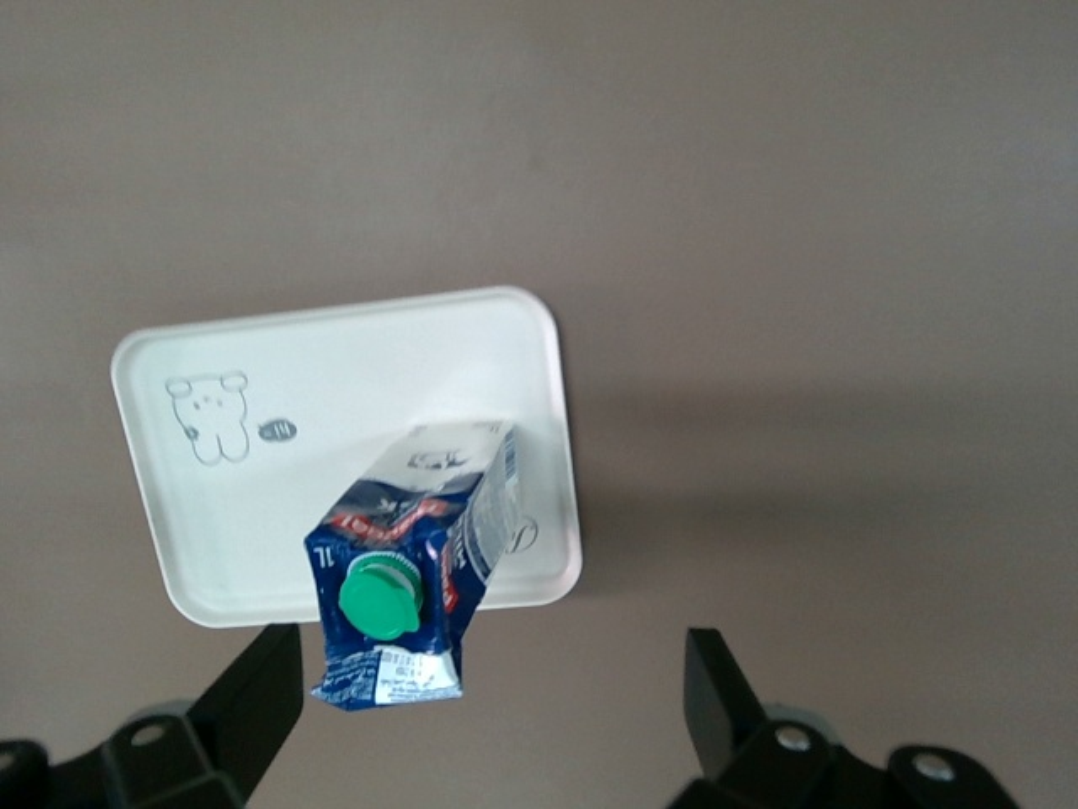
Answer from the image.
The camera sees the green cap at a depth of 0.256 meters.
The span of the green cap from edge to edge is 0.033 meters.
